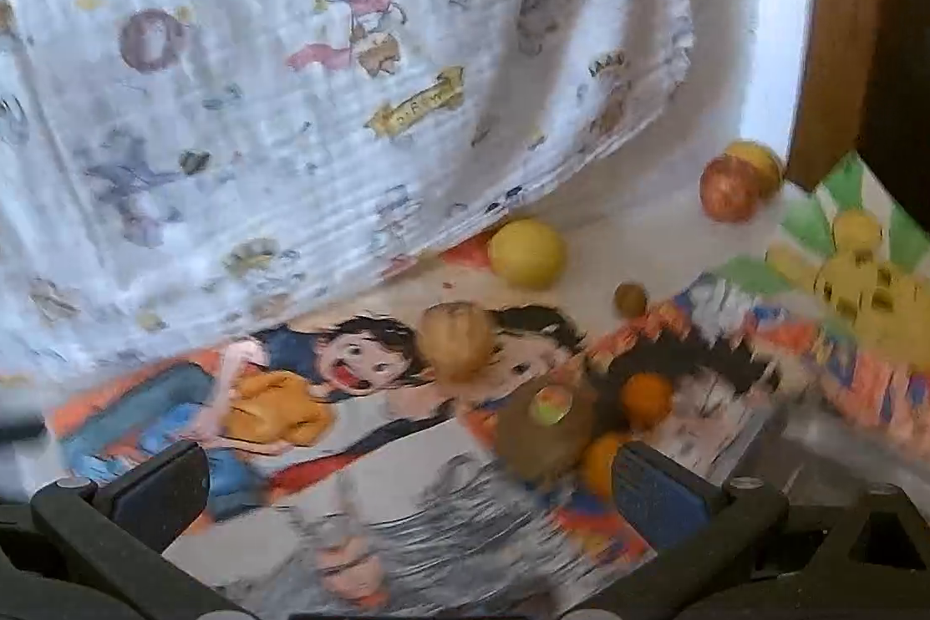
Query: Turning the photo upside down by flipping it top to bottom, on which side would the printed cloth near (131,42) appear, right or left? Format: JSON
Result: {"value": "left"}
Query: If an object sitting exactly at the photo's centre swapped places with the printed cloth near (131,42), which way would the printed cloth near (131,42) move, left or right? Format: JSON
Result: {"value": "right"}
